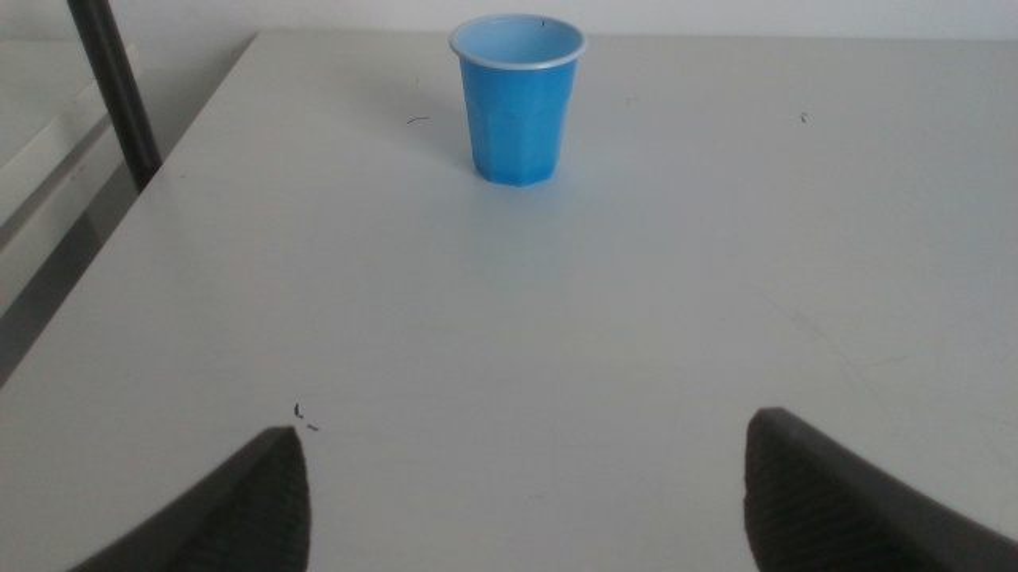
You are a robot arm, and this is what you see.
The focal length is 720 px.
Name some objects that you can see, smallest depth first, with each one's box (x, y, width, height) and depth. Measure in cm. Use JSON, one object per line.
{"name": "blue plastic cup", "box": [450, 14, 137, 172], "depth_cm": 36.2}
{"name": "black metal pole", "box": [67, 0, 95, 192], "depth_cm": 39.0}

